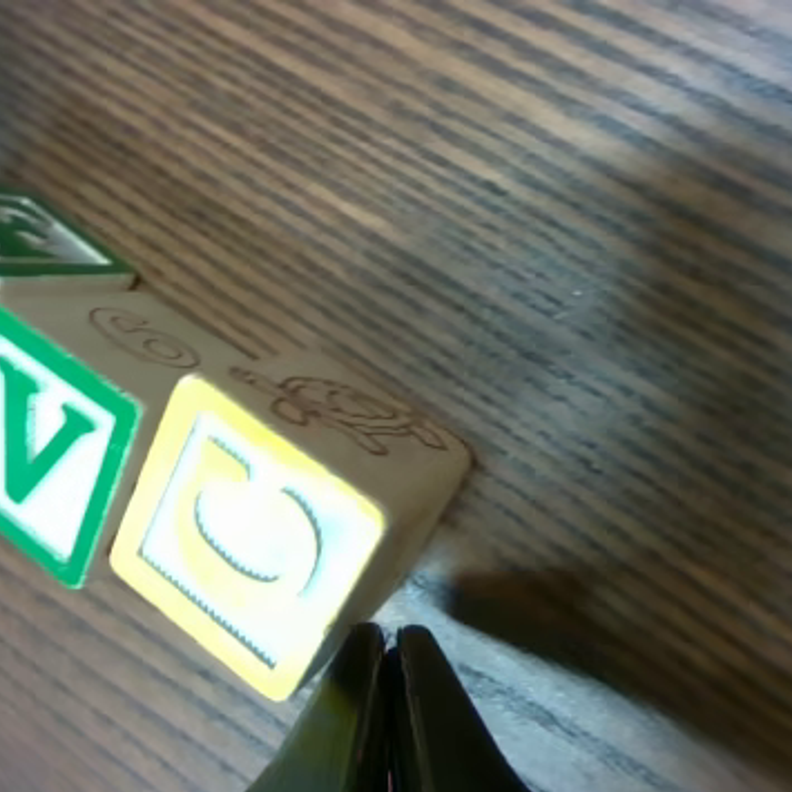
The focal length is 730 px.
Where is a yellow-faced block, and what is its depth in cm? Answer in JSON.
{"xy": [300, 478], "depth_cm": 8.0}
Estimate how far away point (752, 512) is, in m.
0.089
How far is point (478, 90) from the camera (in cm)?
9.5
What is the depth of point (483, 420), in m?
0.101
